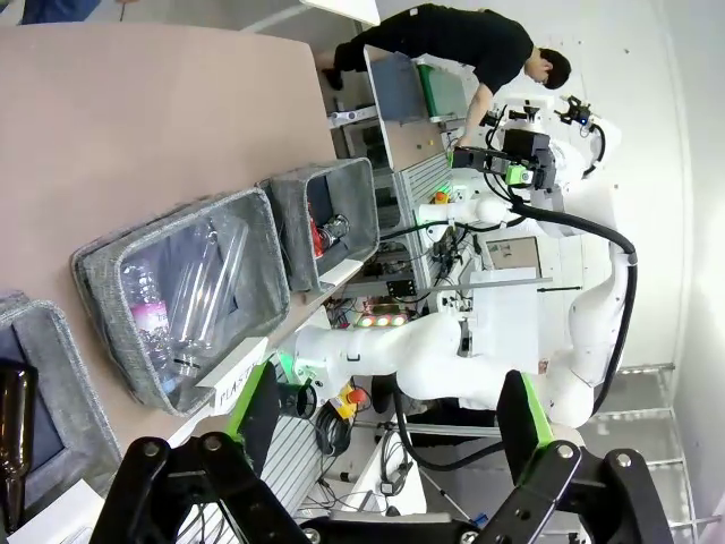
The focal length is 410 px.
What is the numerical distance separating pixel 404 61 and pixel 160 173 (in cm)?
150.7

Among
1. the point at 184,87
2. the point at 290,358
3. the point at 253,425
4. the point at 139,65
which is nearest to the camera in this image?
the point at 253,425

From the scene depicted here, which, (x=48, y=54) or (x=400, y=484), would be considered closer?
(x=48, y=54)

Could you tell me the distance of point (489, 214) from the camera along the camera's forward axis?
1785mm

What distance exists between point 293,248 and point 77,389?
17.52 inches

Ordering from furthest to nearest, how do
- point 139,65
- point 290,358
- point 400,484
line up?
point 400,484 → point 290,358 → point 139,65

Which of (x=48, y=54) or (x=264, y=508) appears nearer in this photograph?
(x=264, y=508)

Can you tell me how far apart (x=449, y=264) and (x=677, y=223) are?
2.082 metres

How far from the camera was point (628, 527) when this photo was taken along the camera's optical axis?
72 millimetres

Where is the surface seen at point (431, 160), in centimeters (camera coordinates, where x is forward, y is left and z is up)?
(226.8, -39.1, 67.3)

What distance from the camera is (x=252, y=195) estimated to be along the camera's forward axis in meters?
0.588

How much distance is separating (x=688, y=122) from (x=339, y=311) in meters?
2.953

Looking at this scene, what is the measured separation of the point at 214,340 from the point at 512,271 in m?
1.804

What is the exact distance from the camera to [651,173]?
8.440 feet

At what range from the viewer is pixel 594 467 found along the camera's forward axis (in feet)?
0.313

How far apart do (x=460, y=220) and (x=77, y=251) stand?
1.717 m

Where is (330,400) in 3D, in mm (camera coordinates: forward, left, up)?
(1108, 90, -341)

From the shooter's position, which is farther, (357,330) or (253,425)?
(357,330)

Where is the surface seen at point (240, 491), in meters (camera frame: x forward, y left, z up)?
(0.087, 0.029, -0.051)

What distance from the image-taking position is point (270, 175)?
2.532ft

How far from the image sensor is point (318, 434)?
108.9 cm

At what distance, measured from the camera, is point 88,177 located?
0.434m

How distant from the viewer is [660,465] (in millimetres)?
2323
